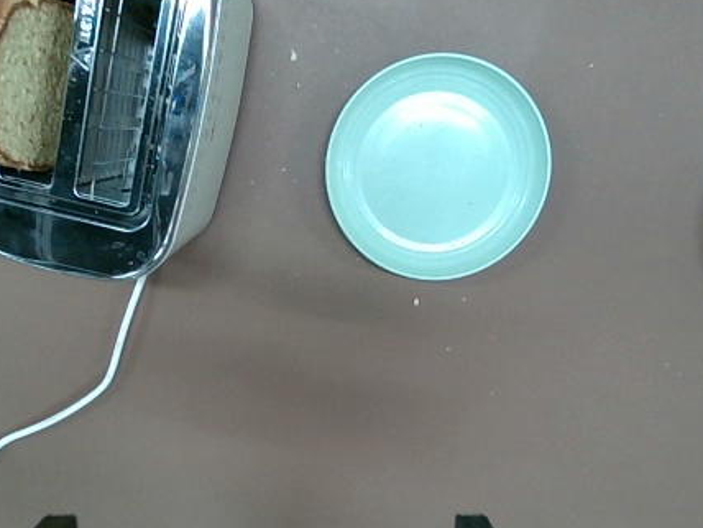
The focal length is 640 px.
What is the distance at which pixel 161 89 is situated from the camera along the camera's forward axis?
393 mm

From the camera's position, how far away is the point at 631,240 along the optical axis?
2.020ft

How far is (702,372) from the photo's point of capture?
0.647 metres

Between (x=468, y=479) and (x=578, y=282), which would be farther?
(x=468, y=479)

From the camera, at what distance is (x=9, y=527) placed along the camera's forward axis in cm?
65.6

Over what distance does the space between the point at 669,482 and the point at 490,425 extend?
201 millimetres

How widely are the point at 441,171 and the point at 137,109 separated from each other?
271 mm

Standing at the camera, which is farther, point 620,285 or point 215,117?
point 620,285

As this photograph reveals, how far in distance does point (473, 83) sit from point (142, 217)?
1.034ft

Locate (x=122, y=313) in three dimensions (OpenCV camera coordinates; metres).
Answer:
(-0.225, 0.048, 0.609)

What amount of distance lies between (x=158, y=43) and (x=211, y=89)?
0.043 m

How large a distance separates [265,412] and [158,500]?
157mm

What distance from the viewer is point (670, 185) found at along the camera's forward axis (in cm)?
60.6

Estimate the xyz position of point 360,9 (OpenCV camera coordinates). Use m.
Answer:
(0.007, -0.221, 0.562)

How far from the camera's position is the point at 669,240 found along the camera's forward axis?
0.617 meters

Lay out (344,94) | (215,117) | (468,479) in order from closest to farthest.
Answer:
(215,117) < (344,94) < (468,479)

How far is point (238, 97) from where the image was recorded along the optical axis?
55.3 cm

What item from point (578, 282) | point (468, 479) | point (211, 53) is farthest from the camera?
point (468, 479)

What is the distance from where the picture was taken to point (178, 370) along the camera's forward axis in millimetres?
625

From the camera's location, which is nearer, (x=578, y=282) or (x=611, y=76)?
(x=611, y=76)

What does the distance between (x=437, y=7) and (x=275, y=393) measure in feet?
1.281

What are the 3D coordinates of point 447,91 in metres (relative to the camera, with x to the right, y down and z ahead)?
(0.083, -0.151, 0.571)

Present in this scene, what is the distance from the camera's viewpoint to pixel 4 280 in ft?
1.963
